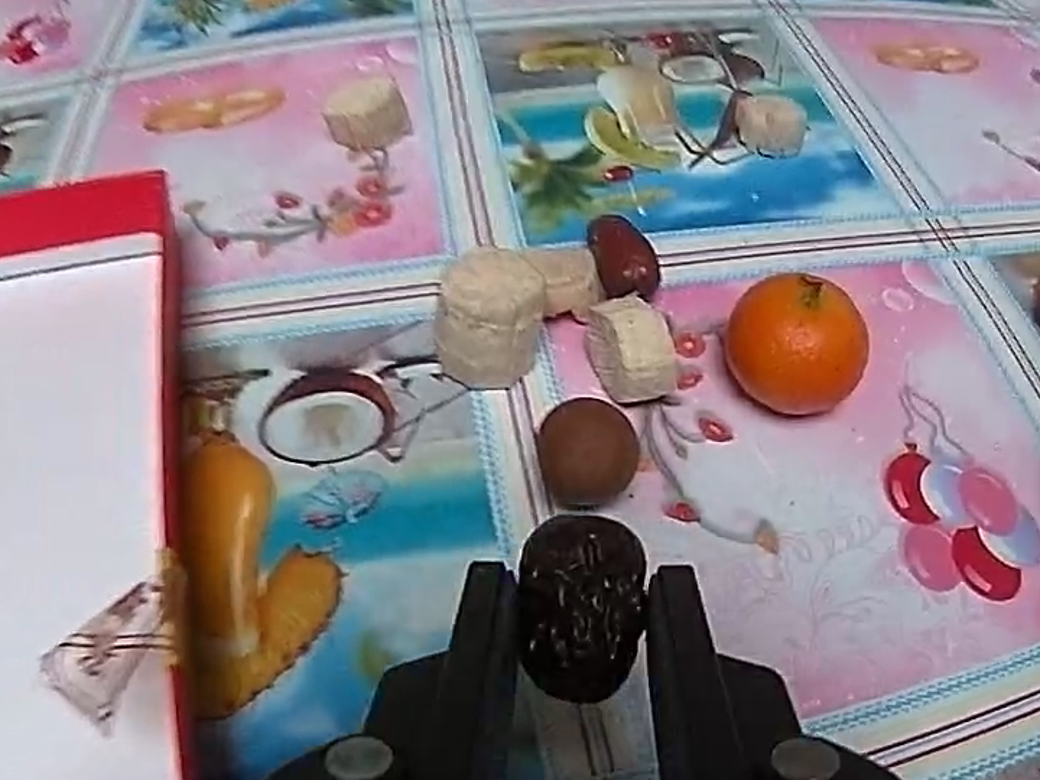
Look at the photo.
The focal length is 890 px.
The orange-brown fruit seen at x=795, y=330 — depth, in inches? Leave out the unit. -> 7.9
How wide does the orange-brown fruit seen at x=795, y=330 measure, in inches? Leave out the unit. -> 1.3
